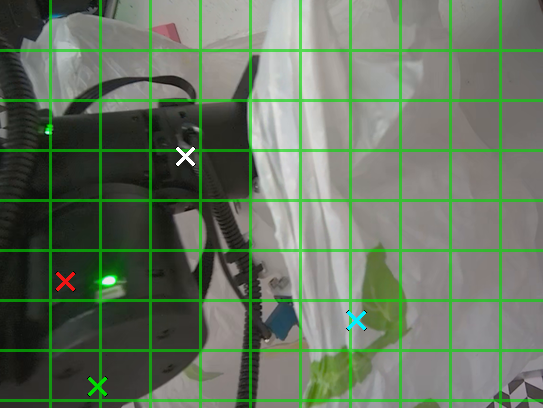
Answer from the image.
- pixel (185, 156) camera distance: 14 cm.
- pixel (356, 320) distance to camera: 8 cm.
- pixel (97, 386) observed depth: 11 cm.
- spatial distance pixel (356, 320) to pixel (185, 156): 9 cm.
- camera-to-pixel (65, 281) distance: 10 cm.
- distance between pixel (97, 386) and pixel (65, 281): 3 cm.
